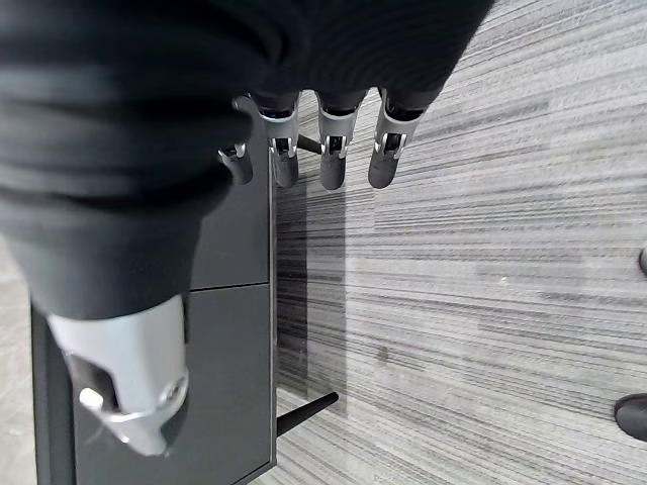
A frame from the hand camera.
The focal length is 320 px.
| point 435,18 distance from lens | 2.4 inches. |
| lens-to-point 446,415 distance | 25.2 inches. |
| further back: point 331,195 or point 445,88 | Point 331,195. |
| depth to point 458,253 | 24.4 inches. |
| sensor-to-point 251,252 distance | 23.9 inches. |
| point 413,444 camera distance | 27.1 inches. |
